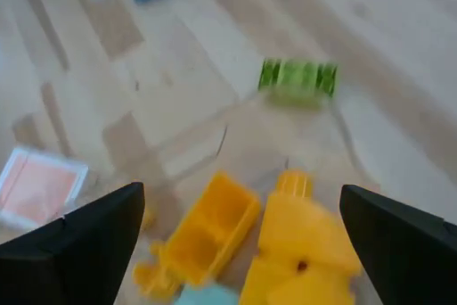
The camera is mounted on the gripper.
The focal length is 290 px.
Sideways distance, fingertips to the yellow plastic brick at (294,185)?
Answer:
46 mm to the right
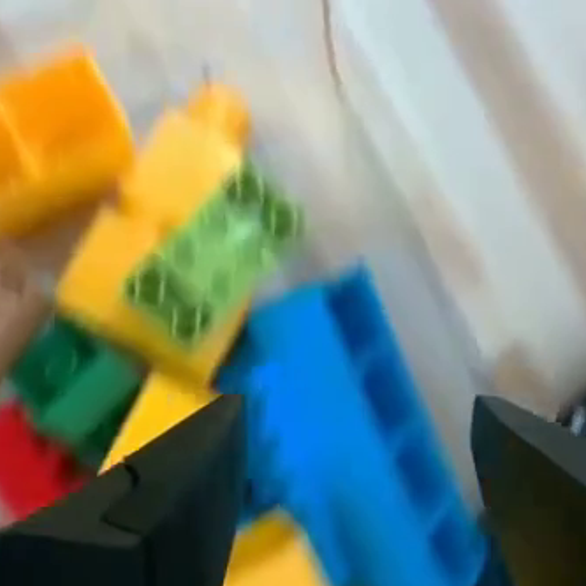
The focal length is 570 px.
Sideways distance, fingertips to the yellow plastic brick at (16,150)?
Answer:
102 mm to the left
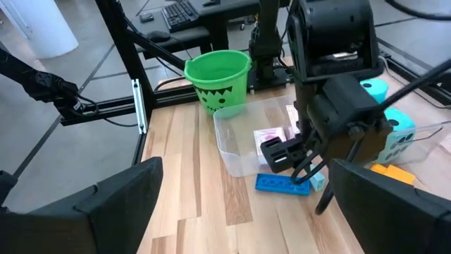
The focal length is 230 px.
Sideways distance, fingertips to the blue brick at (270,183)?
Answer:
74 mm to the right
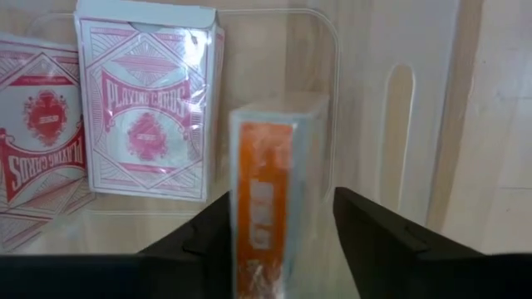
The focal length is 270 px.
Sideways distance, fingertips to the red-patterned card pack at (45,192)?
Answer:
117 mm to the left
